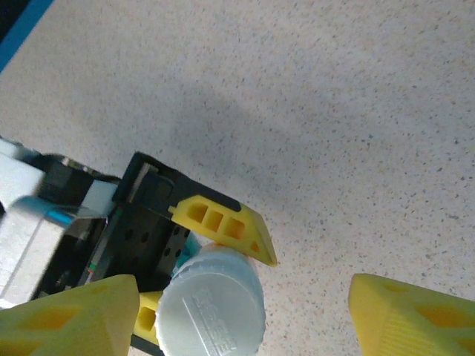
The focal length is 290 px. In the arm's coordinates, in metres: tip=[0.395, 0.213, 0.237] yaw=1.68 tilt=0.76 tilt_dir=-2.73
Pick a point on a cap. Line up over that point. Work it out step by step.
Cap: pixel (211, 308)
Spot straight below the gripper: (254, 284)
Gap right in the picture ≈ -0.016 m
Gap up in the picture ≈ -0.008 m
Picture right, in the arm's axes = (cos(yaw), sin(yaw)) = (cos(1.68), sin(1.68)) = (-0.109, 0.994)
Picture up, in the arm's axes = (-sin(yaw), cos(yaw)) = (-0.994, -0.109)
Move = gap right × picture right + gap up × picture up = -0.016 × (-0.109, 0.994) + (-0.008) × (-0.994, -0.109) = (0.010, -0.015) m
Target = tip + move = (0.395, 0.213) + (0.010, -0.015) = (0.405, 0.198) m
Distance to move = √(0.010² + (-0.015)²) = 0.018 m
Lined up before moving (within 0.02 m)? 0.018 < 0.02, so yes
